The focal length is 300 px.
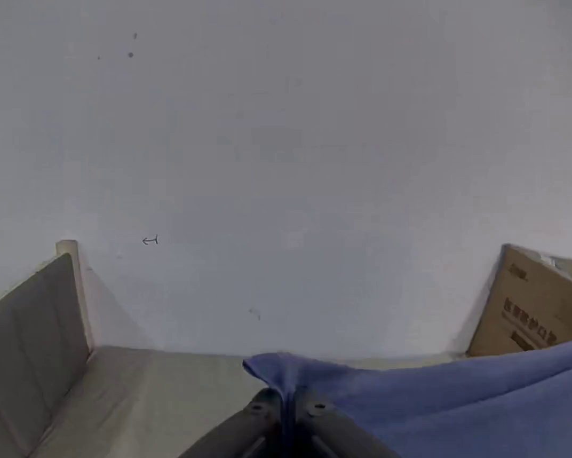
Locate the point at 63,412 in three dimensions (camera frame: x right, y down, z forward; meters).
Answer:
(-0.615, 0.479, 0.575)

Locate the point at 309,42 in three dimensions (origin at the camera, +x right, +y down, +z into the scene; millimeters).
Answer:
(64, -518, 745)

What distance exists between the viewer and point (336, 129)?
2.676ft

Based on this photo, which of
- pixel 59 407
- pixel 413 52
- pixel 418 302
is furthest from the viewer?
pixel 418 302

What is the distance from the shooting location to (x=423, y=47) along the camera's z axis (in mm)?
767

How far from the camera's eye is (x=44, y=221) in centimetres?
78.3

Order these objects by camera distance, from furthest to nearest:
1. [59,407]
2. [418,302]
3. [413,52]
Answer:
[418,302] → [413,52] → [59,407]

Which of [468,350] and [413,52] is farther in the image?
[468,350]

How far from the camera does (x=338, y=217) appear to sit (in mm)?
883

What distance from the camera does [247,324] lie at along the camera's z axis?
37.19 inches

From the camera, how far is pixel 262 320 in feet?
3.11

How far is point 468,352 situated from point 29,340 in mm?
1553

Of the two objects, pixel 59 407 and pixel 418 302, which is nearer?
pixel 59 407

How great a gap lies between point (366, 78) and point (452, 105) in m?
0.30

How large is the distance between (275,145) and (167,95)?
32.8 centimetres

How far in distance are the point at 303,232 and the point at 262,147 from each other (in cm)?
26.9

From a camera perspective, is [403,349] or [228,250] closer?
[228,250]

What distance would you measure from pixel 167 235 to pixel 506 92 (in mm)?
1218

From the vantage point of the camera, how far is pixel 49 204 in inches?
30.42

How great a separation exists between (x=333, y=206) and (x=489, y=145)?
0.59 meters

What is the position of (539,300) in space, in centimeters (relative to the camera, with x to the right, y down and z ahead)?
(86.7, 21.5, 77.7)

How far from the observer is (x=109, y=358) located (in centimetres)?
83.8

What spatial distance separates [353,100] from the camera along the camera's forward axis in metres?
0.80
